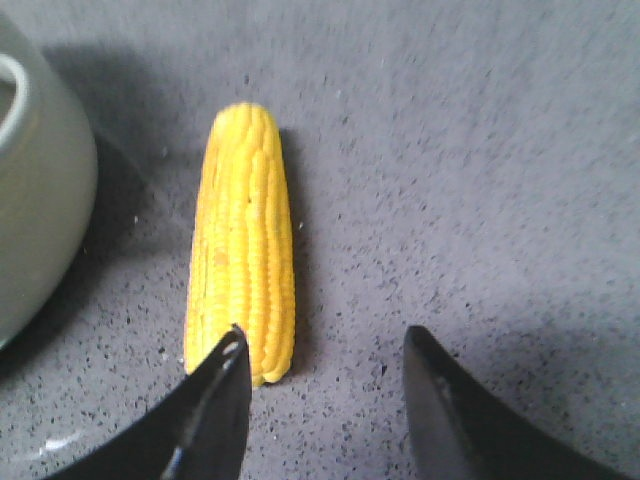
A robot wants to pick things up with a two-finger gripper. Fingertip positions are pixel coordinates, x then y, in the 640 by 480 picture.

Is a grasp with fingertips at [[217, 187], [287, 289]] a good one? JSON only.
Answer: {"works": false, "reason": "too_narrow"}

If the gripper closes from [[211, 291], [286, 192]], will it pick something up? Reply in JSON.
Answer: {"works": false, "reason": "too_narrow"}

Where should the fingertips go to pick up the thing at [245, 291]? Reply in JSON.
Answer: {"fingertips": [[189, 245], [313, 234]]}

